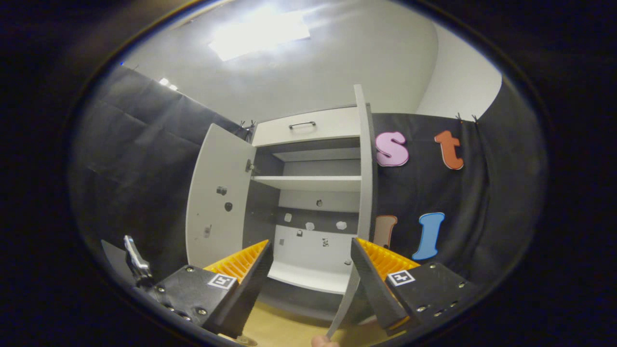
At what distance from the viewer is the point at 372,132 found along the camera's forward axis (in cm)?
46.6

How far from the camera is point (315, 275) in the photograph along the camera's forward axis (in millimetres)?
558

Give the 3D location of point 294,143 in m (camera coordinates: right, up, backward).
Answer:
(-0.057, 0.151, -0.594)

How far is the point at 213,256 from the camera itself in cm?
39.8

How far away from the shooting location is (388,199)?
0.688m

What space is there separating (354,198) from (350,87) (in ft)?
5.585

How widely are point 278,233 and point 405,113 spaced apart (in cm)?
113.9

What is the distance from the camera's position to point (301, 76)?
1.525 m

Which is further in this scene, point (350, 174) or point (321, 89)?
point (321, 89)

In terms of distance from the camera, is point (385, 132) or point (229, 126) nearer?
point (385, 132)

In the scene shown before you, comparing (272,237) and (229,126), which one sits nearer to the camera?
(272,237)

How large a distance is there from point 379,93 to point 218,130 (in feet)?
6.646

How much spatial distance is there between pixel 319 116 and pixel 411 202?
2.072 feet

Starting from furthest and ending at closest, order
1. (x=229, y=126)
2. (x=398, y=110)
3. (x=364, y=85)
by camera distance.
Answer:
(x=398, y=110)
(x=364, y=85)
(x=229, y=126)

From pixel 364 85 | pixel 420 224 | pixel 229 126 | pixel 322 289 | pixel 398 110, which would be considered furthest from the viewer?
pixel 398 110

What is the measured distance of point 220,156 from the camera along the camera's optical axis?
47.7 centimetres

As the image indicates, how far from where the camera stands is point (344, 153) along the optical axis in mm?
668

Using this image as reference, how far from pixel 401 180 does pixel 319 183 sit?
17.57 inches

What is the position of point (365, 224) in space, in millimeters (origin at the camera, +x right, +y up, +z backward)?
(75, -71, -186)

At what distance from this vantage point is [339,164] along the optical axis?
772 mm

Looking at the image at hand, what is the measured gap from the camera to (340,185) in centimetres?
57.3

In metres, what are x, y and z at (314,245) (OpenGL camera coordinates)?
(0.027, -0.391, -0.716)

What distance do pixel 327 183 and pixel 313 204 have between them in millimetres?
259
